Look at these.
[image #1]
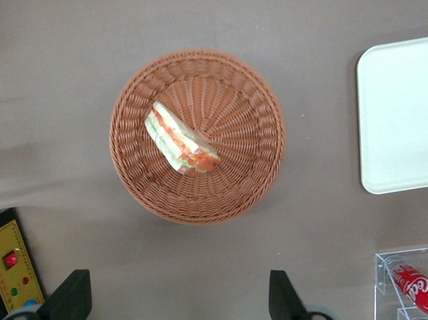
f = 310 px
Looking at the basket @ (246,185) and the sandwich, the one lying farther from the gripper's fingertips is the basket.
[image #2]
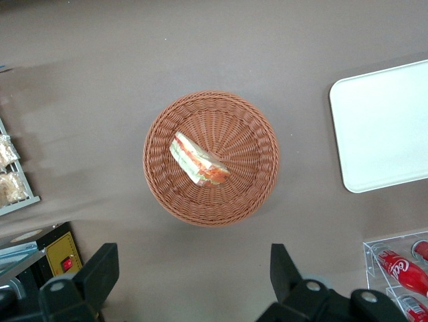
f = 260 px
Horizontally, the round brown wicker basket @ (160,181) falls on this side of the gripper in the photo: left
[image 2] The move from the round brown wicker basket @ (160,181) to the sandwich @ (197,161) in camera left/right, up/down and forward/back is 9.1 centimeters to the right, 4.4 centimeters up and 8.8 centimeters back.
